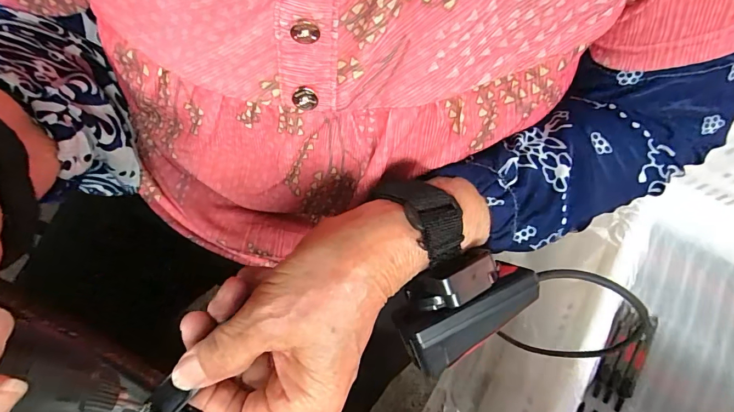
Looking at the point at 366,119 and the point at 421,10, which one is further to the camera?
the point at 366,119

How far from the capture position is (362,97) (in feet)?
0.631

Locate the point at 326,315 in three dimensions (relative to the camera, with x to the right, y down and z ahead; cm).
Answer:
(-1.7, 4.5, 16.4)

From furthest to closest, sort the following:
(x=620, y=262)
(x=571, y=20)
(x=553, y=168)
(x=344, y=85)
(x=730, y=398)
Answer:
(x=730, y=398), (x=620, y=262), (x=553, y=168), (x=344, y=85), (x=571, y=20)

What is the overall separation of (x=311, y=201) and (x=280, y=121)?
2.55 inches

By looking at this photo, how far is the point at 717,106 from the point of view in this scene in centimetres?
21.4

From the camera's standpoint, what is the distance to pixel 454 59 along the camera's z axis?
165 mm

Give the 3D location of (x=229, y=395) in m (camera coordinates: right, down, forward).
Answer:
(-0.064, 0.088, 0.187)

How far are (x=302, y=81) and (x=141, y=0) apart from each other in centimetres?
7.7

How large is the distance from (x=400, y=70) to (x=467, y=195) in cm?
6.9

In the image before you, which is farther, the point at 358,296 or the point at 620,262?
the point at 620,262

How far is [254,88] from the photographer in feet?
0.625

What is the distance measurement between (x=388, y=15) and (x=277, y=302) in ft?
0.409

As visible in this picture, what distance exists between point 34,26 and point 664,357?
0.694m

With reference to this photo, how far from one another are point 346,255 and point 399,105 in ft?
0.239

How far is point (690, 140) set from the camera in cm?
22.3

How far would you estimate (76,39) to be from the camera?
231 millimetres

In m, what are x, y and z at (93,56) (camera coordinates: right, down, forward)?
(-0.164, -0.090, 0.241)

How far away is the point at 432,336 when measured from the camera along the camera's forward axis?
180 mm

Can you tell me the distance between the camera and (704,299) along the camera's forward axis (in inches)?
21.11

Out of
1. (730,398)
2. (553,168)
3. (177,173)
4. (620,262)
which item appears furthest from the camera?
(730,398)

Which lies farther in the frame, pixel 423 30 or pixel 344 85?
pixel 344 85

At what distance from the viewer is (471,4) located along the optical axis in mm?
150
